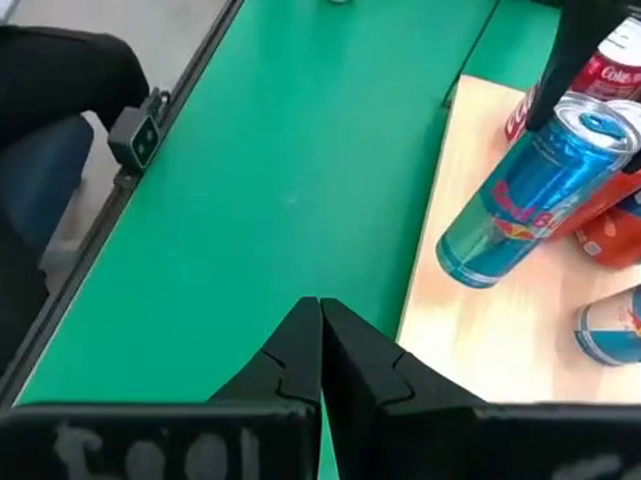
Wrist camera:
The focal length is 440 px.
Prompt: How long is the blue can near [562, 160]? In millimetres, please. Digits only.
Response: 150

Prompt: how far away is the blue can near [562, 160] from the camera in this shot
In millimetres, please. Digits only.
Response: 232

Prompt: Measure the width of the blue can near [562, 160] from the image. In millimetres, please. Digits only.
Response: 50

